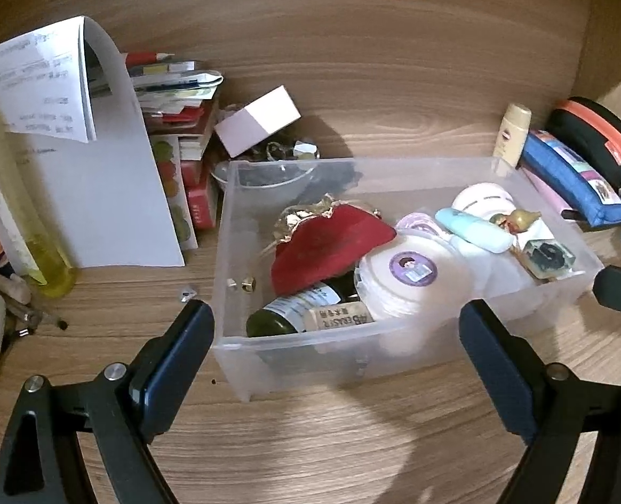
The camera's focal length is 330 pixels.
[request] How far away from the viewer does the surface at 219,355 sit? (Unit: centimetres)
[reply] Its depth is about 14.1 centimetres.
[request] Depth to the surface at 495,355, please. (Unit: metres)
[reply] Close to 0.078 metres.
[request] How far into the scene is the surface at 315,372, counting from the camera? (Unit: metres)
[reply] Looks like 0.173 metres.
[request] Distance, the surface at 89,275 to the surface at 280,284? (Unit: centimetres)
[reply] Approximately 20.4 centimetres.
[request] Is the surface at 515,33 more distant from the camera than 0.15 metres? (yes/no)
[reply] Yes
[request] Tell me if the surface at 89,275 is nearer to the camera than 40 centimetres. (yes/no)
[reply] Yes
